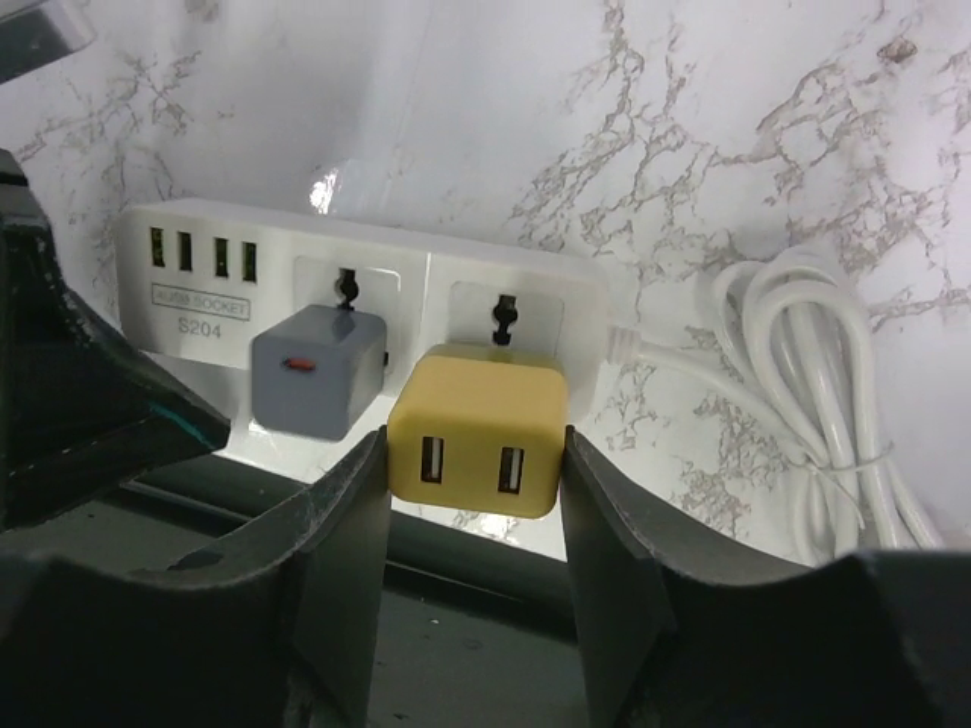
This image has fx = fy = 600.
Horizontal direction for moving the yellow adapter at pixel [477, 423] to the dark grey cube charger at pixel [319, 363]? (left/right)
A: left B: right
A

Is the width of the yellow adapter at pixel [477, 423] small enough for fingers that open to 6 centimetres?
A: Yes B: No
A

